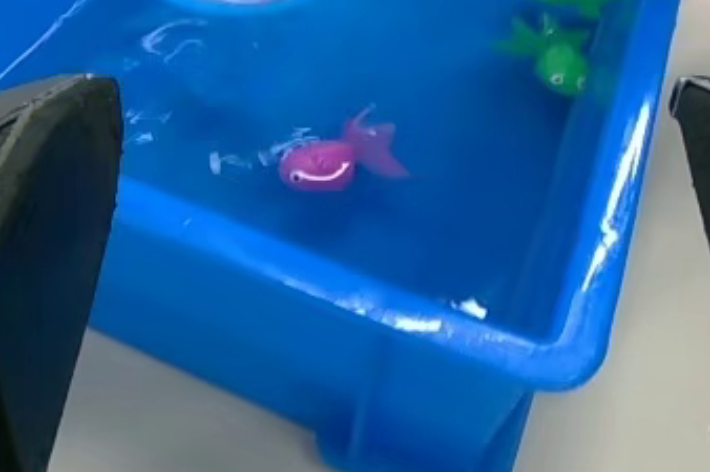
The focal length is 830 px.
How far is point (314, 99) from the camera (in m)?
0.260
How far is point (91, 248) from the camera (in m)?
0.086
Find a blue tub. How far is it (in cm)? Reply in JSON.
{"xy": [400, 317], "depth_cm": 14.5}
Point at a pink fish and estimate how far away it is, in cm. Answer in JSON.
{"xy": [322, 166], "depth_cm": 23.5}
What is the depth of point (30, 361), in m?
0.067
